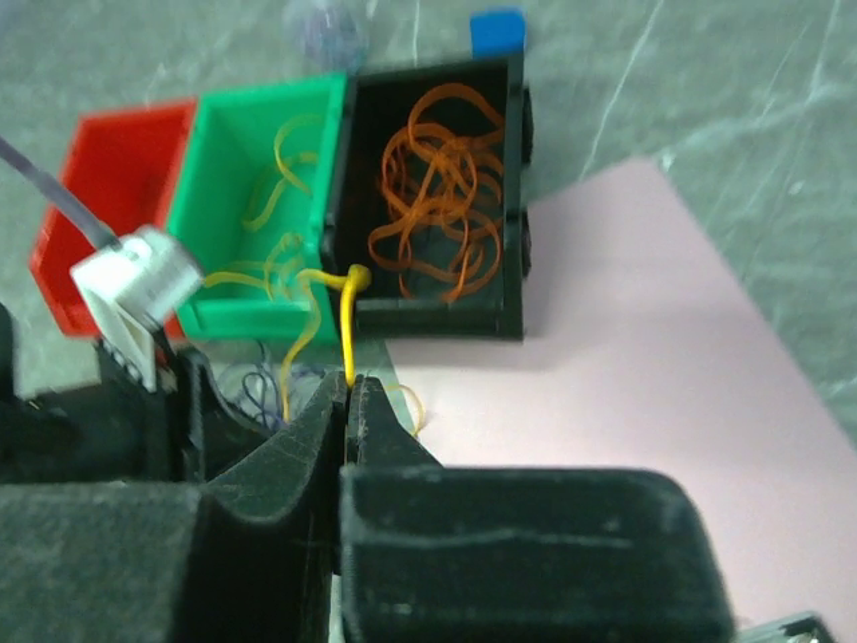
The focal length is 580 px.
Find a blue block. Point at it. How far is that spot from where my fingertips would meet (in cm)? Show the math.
Where the fingertips would meet: pixel (354, 391), depth ≈ 14.9 cm
Blue block: pixel (498, 30), depth ≈ 45.3 cm
Ahead = object depth − fingertip depth = 45.3 − 14.9 = 30.4 cm
Right of the fingertips ≈ 10.1 cm
Down from the fingertips ≈ -24.4 cm
Distance = √(ahead² + right² + down²) = √(30.4² + 10.1² + (-24.4)²) = 40.3 cm
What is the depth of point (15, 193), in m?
0.60
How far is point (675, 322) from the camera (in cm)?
35.5
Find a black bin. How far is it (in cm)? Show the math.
Location: (393, 315)
Edges: (424, 335), (428, 67)
Size in pixels = √((428 − 424)² + (335 − 67)²) = 268 px
Real size ≈ 17.9 cm
Distance = focal length × real size / size in pixels = 580 × 17.9 / 268 = 38.7 cm
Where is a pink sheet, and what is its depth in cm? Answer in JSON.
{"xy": [648, 381], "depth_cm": 34.7}
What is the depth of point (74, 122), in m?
0.61
